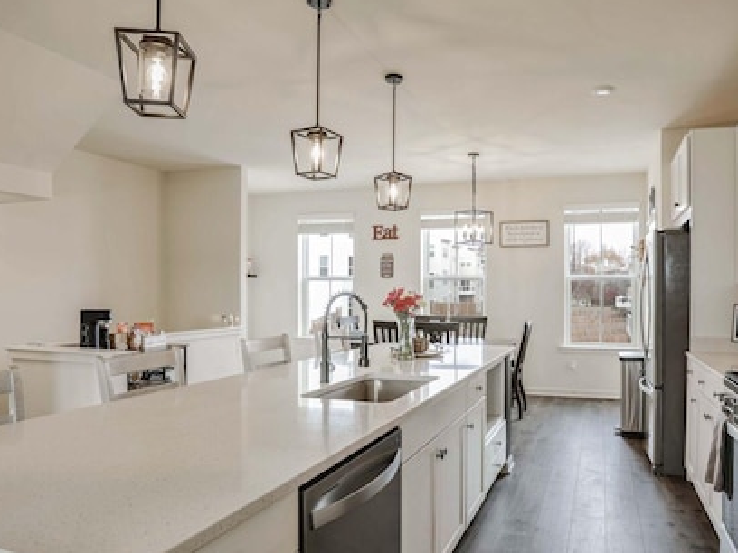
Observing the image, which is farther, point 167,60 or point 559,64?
point 559,64

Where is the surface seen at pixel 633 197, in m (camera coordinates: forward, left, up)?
(5.91, -3.15, 0.94)

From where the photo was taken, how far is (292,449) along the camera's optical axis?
1.36 metres

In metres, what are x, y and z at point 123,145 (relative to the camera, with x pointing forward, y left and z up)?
(5.70, 2.34, 1.27)

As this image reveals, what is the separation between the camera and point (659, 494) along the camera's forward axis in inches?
121

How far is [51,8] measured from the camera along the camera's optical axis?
118 inches

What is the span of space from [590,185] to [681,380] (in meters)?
3.30

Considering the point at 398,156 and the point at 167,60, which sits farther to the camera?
the point at 398,156

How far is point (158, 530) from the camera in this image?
0.92 metres

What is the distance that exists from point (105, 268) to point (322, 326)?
4456 millimetres

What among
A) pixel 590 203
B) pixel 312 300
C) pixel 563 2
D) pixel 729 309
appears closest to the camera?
pixel 563 2

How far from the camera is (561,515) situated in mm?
2854

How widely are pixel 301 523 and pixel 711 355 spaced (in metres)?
3.09

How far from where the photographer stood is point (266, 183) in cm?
728

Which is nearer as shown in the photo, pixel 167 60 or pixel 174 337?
pixel 167 60

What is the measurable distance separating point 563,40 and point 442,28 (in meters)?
0.70

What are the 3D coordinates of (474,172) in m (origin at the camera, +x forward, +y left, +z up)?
(6.05, -1.25, 1.20)

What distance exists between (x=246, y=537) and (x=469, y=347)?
9.93 feet

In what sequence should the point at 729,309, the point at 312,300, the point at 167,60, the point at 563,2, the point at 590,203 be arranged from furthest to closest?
1. the point at 312,300
2. the point at 590,203
3. the point at 729,309
4. the point at 563,2
5. the point at 167,60

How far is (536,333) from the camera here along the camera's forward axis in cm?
632

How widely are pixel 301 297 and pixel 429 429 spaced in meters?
5.87

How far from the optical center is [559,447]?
414cm

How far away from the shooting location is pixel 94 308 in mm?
6078
